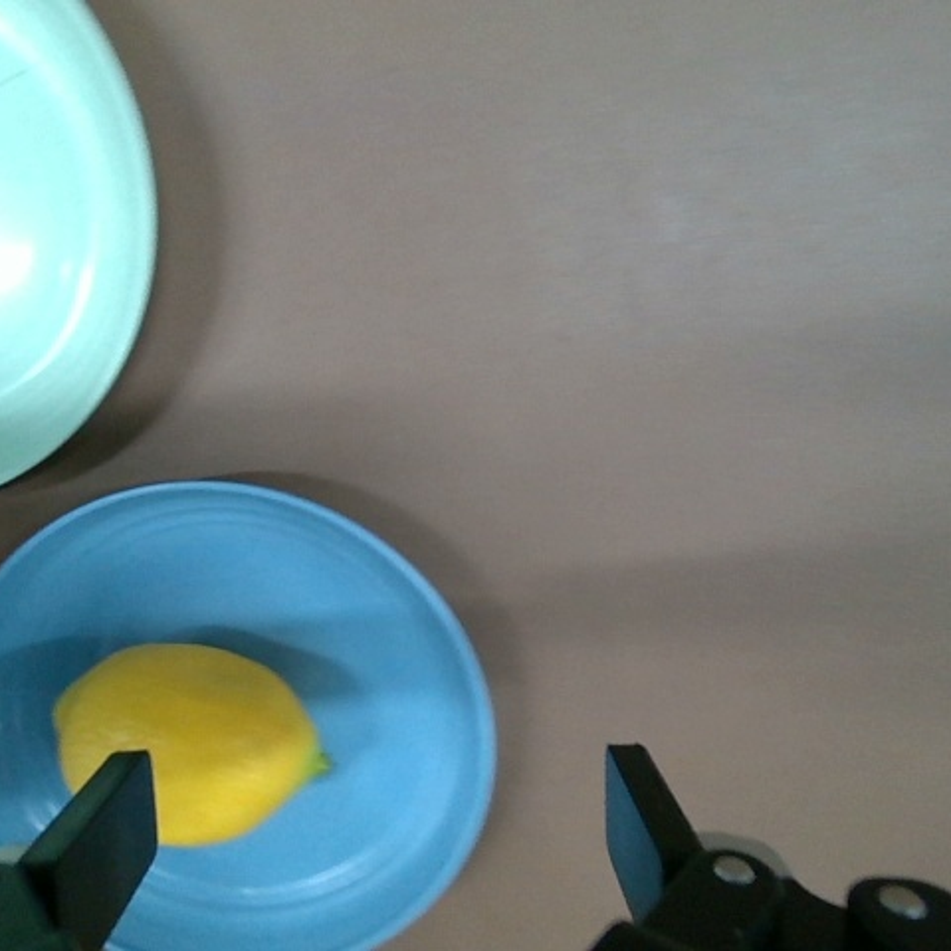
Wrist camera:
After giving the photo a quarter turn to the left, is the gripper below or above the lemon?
above

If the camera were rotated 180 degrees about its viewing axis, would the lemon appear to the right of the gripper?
yes

